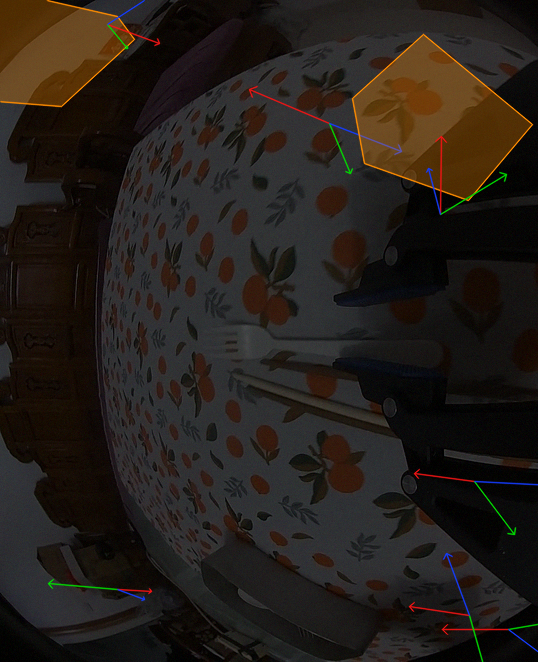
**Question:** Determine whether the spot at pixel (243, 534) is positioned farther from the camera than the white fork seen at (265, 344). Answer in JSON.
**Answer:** {"result": true}

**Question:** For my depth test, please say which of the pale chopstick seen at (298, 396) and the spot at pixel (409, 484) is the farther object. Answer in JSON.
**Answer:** {"result": "pale chopstick seen at (298, 396)"}

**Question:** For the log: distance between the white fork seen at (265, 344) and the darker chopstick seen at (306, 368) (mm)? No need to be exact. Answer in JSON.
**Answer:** {"result_mm": 35}

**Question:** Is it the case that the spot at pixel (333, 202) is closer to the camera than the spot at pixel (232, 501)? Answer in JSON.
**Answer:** {"result": true}

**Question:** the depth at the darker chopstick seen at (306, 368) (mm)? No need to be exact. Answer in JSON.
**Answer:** {"result_mm": 156}

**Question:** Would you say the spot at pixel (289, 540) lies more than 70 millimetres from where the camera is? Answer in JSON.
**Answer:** {"result": true}

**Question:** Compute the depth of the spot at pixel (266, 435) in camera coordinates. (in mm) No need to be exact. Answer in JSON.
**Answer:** {"result_mm": 181}

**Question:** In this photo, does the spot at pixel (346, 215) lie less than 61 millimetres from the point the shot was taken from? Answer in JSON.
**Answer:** {"result": false}

